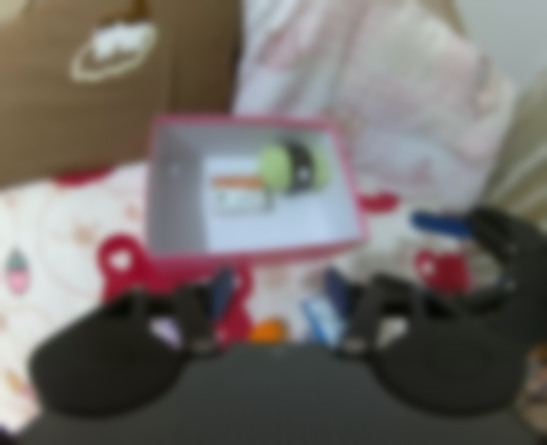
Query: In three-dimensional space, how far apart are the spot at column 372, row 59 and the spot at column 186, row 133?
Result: Just about 0.322 m.
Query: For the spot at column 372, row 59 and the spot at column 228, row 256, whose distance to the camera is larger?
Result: The spot at column 372, row 59.
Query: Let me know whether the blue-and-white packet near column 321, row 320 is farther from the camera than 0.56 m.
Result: No.
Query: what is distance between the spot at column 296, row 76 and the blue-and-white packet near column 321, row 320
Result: Best guess: 0.376 m.
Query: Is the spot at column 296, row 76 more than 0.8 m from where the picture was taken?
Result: No.
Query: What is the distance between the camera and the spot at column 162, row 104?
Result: Around 0.338 m.
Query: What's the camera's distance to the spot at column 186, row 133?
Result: The camera is 0.368 m from the spot at column 186, row 133.
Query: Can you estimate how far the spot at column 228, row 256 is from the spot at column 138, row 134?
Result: It comes to 0.251 m.
